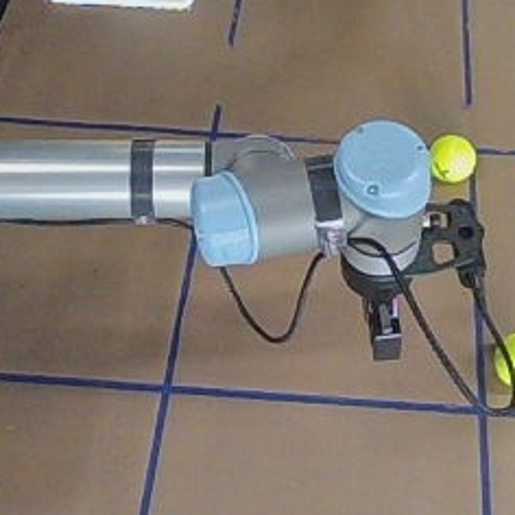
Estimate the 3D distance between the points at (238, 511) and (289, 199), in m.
0.489
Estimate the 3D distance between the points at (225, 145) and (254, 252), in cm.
15.9
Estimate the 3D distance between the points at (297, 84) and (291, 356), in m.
0.462
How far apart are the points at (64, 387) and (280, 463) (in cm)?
29.2
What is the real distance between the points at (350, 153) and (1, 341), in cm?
66.2
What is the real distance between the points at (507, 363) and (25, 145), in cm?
62.5
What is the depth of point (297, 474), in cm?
96.0
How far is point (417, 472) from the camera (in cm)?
96.2
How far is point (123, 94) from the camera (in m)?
1.300
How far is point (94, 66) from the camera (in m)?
1.334
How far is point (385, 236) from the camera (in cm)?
66.5
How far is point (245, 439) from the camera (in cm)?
98.4
